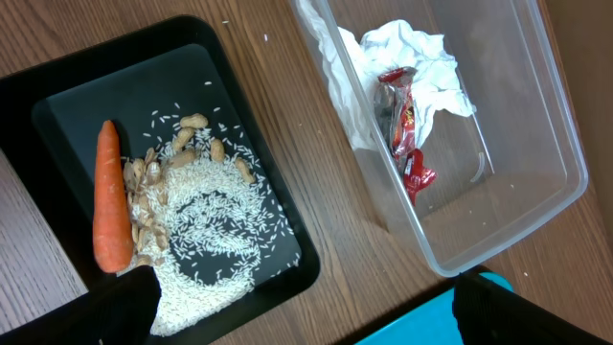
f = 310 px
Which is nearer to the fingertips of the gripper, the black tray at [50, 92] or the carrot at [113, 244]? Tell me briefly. the carrot
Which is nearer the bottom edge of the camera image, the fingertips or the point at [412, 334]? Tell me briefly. The point at [412, 334] is nearer the bottom of the camera image than the fingertips.
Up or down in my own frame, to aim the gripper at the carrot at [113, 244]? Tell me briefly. It's down.
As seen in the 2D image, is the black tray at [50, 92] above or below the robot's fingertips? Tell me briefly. In the 2D image, the black tray at [50, 92] is above the robot's fingertips.
